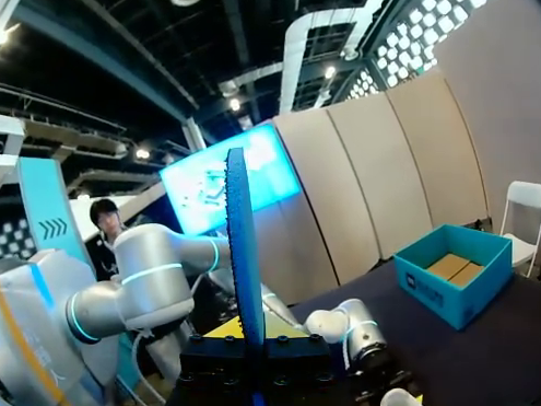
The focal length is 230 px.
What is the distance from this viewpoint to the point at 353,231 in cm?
217.4

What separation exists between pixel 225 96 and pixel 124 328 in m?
5.967

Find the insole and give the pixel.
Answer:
[242, 256]

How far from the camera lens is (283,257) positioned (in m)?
2.063

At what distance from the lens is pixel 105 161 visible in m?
4.798

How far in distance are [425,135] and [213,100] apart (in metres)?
5.013

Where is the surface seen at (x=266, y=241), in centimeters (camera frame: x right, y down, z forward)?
(-3.8, 34.4, 205.3)

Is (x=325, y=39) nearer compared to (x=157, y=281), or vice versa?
(x=157, y=281)

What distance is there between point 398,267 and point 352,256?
4.921 ft

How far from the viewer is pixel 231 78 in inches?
194.03

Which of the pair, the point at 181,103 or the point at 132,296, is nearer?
the point at 132,296

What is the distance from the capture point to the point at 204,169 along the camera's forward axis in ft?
6.053

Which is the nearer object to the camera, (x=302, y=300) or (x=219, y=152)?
(x=219, y=152)

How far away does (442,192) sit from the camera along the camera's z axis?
211.1cm

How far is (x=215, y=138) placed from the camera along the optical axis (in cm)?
676.2

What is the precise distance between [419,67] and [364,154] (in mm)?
3273

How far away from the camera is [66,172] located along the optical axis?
12.642ft

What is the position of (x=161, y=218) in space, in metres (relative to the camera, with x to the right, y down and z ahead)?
(-1.181, 0.146, 2.293)
